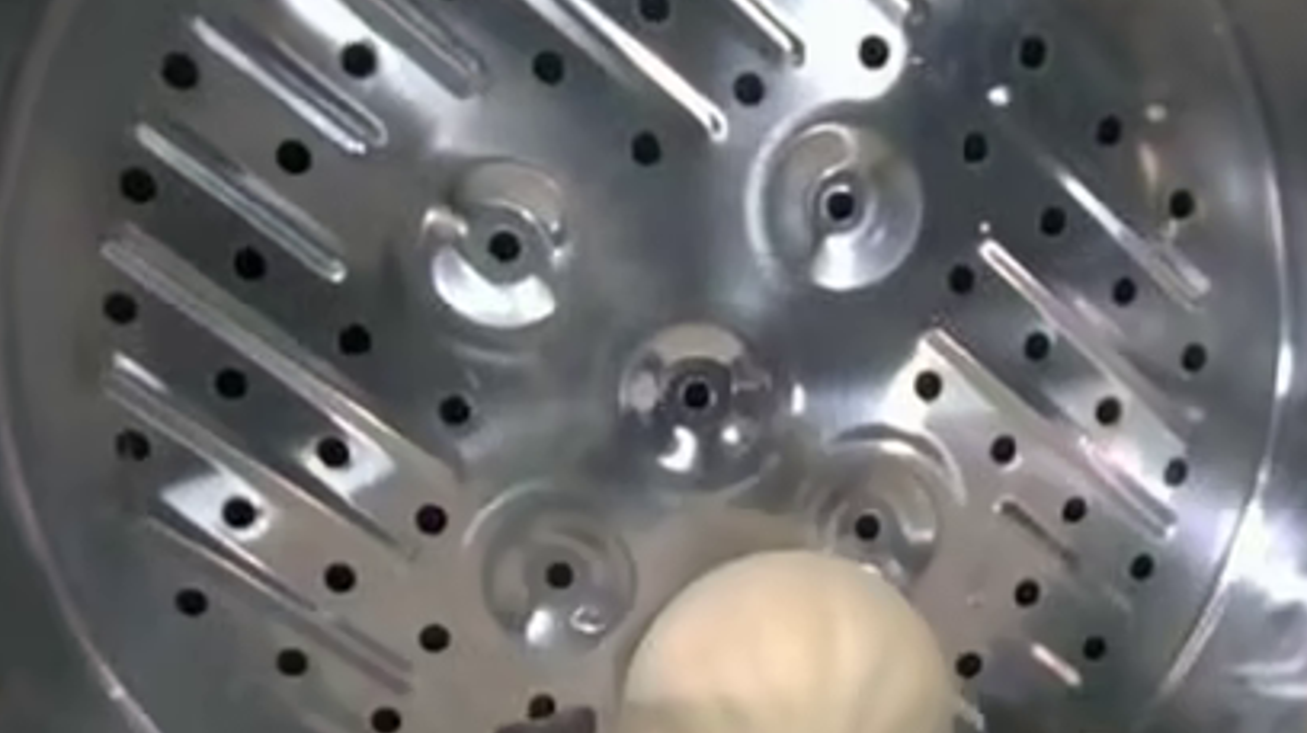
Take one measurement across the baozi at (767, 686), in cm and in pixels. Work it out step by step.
True span ~ 7.9 cm
Endpoints: (623, 686), (959, 686)
Apparent span = 959 - 623 = 336 px
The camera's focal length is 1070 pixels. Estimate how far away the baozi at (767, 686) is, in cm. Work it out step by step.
Distance from the camera = focal length * true span / apparent span = 1070 * 7.9 / 336 = 25.2 cm
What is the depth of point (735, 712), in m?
0.241
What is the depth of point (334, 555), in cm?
23.1
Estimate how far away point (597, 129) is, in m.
0.220
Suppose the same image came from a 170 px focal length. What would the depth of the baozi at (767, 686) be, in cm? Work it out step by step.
Distance from the camera = focal length * true span / apparent span = 170 * 7.9 / 336 = 4.0 cm
